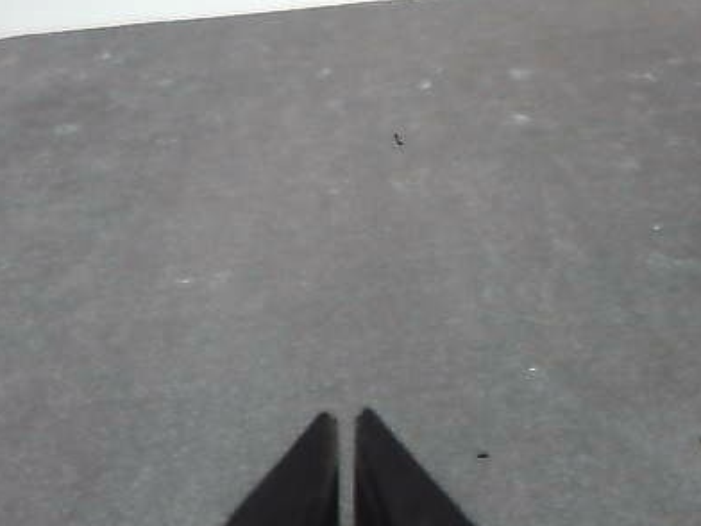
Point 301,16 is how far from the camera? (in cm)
about 68.5 cm
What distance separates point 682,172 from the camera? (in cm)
about 41.9 cm
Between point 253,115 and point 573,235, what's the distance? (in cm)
about 23.5 cm
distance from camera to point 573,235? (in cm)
about 37.9 cm
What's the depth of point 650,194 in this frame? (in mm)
about 405 mm
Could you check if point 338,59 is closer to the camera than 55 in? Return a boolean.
true
